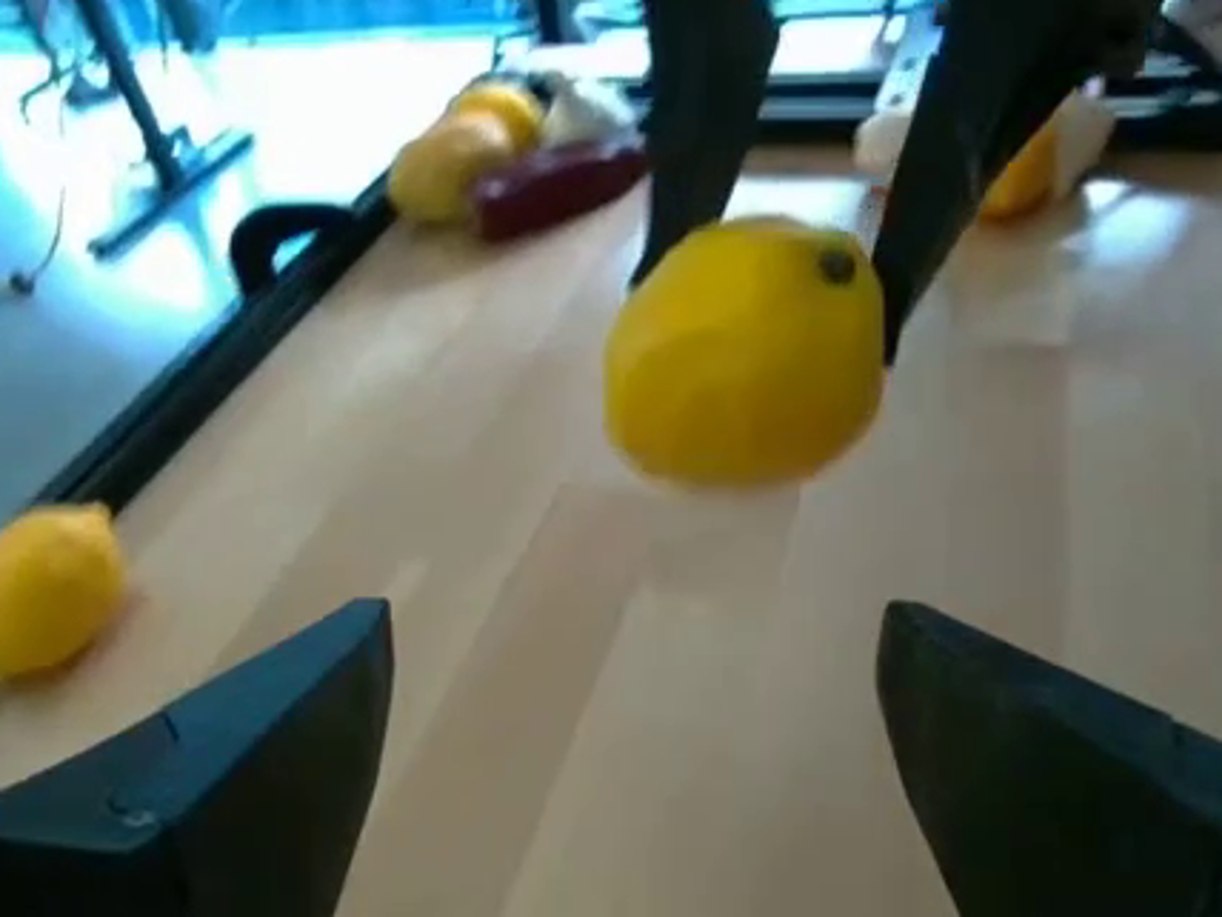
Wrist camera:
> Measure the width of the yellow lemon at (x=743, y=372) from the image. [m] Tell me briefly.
From the image, the width of the yellow lemon at (x=743, y=372) is estimated at 0.046 m.
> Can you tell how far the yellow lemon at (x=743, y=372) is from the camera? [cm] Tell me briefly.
The yellow lemon at (x=743, y=372) sits 14.7 cm from the camera.
